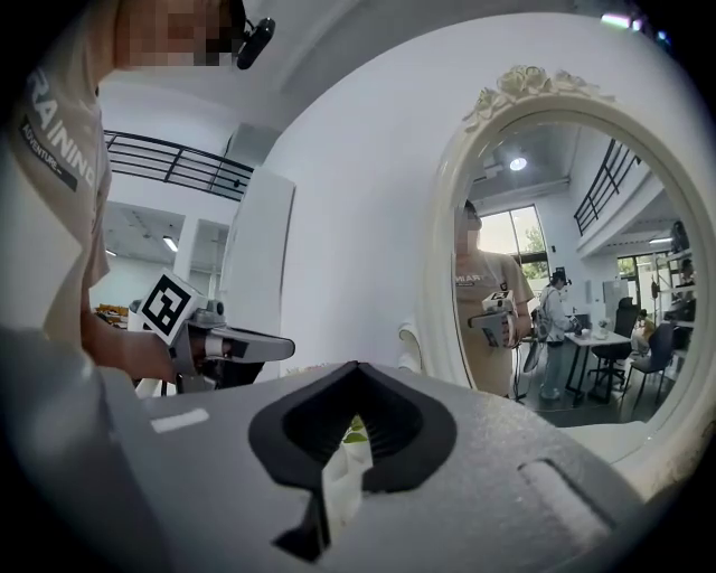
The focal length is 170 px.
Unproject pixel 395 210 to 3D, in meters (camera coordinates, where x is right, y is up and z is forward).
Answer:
(0.087, 0.160, 0.357)

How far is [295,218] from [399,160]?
59.4cm

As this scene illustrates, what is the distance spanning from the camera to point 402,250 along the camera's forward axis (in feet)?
1.099

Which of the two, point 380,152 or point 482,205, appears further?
point 380,152

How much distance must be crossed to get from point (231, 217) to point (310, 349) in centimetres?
310.3

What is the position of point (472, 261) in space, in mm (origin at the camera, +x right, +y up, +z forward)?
(172, 31, 221)

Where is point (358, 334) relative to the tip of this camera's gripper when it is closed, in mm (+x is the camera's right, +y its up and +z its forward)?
(11, -71, 286)

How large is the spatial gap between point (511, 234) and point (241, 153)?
14.372ft

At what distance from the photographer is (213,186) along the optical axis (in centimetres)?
233.4

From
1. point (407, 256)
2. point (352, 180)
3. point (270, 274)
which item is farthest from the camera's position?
point (270, 274)

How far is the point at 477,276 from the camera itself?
0.217m

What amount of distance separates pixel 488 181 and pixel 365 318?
361mm

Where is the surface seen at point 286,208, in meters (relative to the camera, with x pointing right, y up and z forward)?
(-0.387, 0.407, 0.851)

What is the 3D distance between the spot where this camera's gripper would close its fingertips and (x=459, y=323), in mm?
189

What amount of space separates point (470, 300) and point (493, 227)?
0.388 feet

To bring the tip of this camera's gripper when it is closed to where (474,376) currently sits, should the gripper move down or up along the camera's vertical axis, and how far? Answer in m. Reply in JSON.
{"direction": "down", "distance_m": 0.078}

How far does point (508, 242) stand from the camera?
0.639ft

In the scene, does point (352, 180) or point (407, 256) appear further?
point (352, 180)

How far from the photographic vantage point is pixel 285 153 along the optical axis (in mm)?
1316

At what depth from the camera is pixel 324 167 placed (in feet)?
2.119

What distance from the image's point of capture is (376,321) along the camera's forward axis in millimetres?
361

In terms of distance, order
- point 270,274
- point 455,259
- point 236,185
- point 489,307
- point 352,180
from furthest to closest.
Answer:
point 236,185
point 270,274
point 352,180
point 455,259
point 489,307

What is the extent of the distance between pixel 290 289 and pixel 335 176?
50.1 cm

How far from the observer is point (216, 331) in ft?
0.494

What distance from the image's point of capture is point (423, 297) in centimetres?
24.1

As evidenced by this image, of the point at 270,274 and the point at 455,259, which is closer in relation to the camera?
the point at 455,259

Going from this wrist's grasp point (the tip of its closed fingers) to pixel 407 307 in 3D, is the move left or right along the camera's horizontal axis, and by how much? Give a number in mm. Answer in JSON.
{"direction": "right", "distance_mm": 104}
